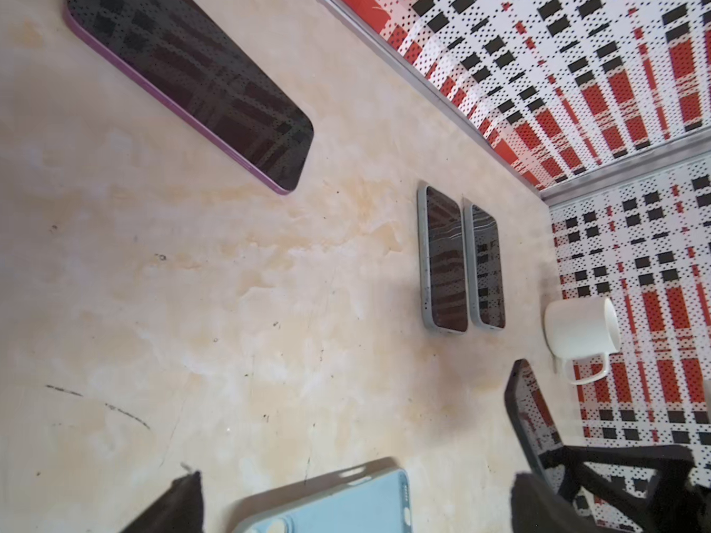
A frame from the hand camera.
Q: how far forward along the gripper's pointing direction is the phone at 138,21 relative to the finger tips
Answer in a sentence.
A: Along the tool axis, the phone at 138,21 sits beyond the tool tip by 180mm.
Q: Report the horizontal and vertical correction that brings the gripper in line with the phone at 138,21. Answer in a sentence.
A: To face the phone at 138,21 head-on, the hand should translate 120mm left and 125mm up.
